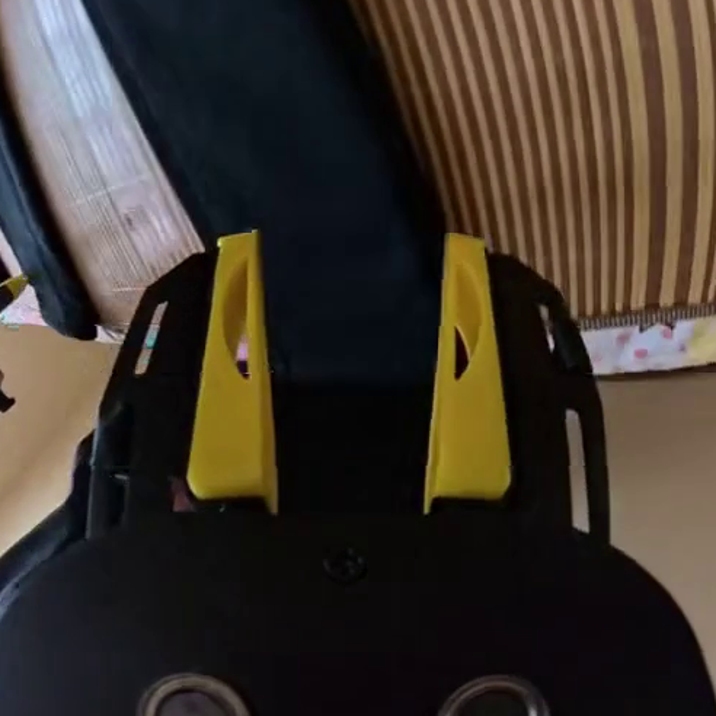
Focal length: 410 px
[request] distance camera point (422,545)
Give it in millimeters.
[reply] About 54 mm.
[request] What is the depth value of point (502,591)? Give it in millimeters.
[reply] About 50 mm.
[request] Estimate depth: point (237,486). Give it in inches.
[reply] About 2.6 in.
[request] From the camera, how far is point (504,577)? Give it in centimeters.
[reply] About 5.2 cm.
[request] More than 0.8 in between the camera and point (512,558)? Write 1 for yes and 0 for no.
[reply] 1
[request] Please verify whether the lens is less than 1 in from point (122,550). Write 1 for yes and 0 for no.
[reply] 0
